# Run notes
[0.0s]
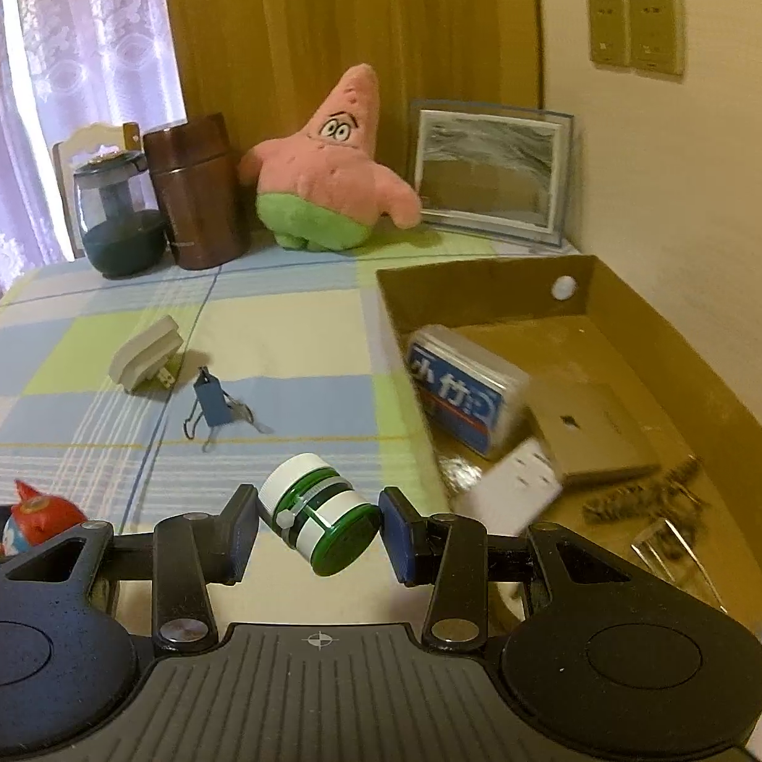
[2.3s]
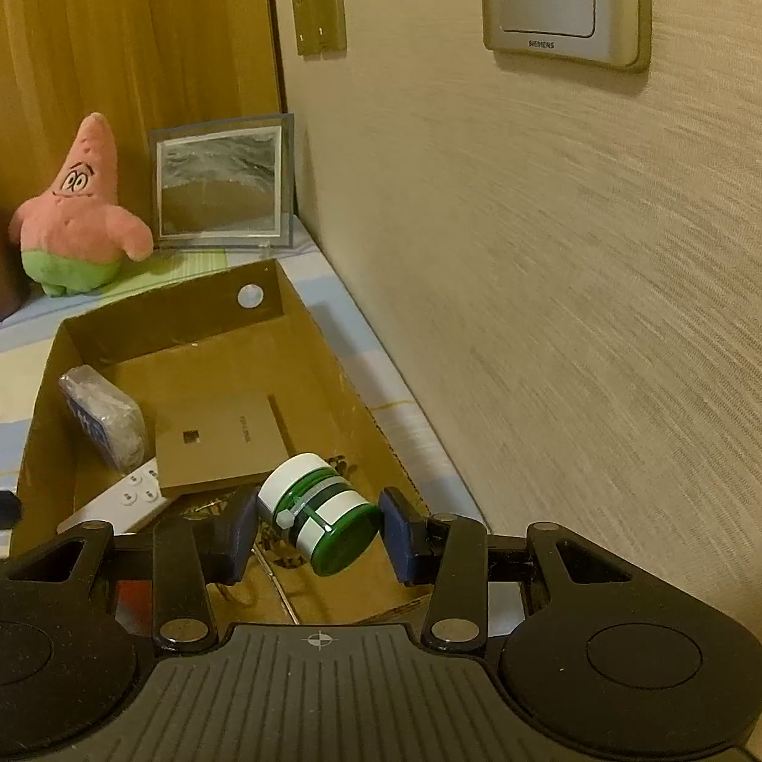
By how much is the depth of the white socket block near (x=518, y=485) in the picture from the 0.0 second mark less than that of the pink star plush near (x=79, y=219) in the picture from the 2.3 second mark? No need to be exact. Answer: 25 centimetres
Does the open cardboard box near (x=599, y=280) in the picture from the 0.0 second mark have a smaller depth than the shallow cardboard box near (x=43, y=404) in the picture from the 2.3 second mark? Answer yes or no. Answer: no
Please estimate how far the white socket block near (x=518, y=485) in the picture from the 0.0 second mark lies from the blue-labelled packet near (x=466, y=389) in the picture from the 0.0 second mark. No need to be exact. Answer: 7 centimetres
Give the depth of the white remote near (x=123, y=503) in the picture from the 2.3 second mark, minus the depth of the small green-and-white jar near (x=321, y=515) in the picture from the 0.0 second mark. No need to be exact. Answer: 15 centimetres
